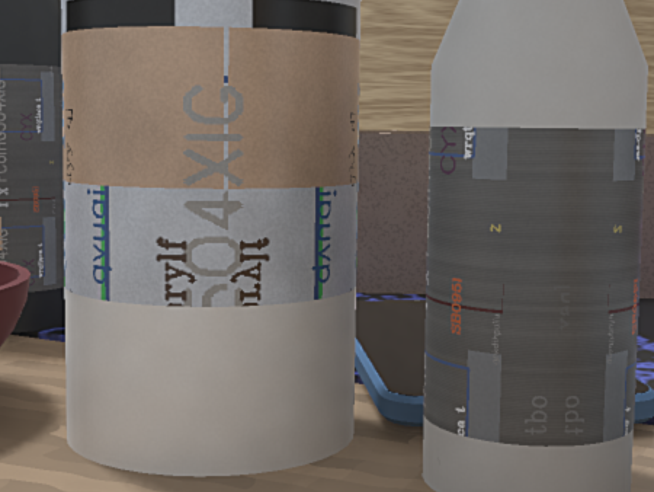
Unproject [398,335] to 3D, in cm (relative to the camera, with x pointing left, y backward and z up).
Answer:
(-2.4, -37.3, -3.0)

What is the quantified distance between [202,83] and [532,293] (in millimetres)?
86

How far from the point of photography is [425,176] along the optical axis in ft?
1.675

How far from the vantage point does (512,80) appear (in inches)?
8.88

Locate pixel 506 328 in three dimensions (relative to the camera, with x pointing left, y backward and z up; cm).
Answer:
(-3.8, -23.1, -1.7)

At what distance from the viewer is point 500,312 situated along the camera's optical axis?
23.1 cm

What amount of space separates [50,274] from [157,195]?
183 millimetres

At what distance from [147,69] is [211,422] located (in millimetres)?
83

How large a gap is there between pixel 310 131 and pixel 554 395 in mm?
82

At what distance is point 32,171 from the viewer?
0.409 metres

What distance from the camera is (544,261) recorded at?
228 mm

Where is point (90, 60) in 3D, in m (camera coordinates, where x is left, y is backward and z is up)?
(0.055, -0.255, 0.043)

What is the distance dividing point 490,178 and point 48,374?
0.186 m

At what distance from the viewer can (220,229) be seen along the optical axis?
0.250m

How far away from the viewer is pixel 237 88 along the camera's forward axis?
24.7 centimetres

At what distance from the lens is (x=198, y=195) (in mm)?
249

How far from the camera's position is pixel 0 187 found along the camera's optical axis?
403 millimetres
